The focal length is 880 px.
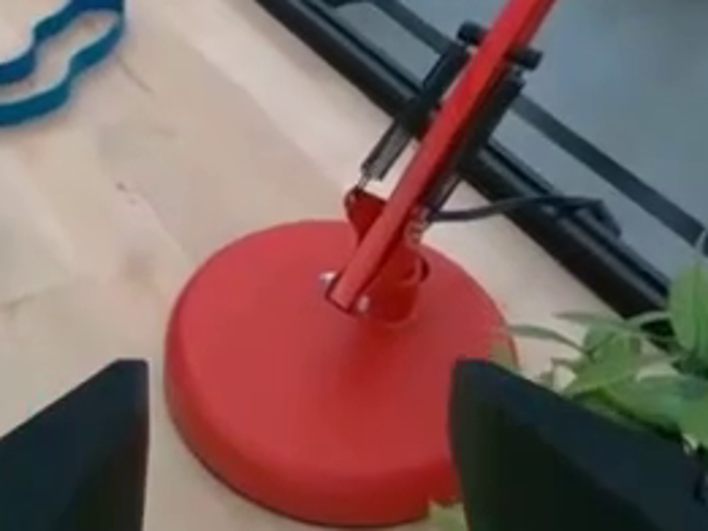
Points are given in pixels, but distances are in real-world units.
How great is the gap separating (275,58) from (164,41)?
7.3 cm

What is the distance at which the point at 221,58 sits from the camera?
0.545 meters

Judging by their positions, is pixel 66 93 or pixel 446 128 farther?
pixel 66 93

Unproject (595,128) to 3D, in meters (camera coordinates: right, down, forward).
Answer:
(0.513, -0.302, 2.016)

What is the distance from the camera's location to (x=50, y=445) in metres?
0.076

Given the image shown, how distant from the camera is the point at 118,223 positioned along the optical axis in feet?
1.411

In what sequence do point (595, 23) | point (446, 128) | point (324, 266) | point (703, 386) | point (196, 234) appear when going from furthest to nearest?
1. point (595, 23)
2. point (196, 234)
3. point (324, 266)
4. point (446, 128)
5. point (703, 386)

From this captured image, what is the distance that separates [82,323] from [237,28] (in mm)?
268

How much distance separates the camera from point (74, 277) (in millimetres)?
401

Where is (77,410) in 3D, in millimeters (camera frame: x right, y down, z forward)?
(-28, 15, 85)

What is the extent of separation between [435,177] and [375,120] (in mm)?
201

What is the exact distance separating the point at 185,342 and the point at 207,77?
0.753 feet

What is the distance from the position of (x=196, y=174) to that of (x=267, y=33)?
0.152 metres

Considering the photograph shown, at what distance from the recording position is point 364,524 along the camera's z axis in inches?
13.30

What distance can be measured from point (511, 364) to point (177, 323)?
0.138m

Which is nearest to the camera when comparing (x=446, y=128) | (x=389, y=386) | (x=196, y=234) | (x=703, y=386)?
(x=703, y=386)

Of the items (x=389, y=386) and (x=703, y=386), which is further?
(x=389, y=386)

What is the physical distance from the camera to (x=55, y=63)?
20.33 inches

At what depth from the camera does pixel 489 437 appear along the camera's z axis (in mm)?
96

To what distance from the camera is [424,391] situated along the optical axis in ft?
1.164

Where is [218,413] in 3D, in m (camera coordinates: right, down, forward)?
(-0.053, 0.057, 0.335)

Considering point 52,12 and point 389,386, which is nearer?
point 389,386

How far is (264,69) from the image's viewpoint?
0.544m
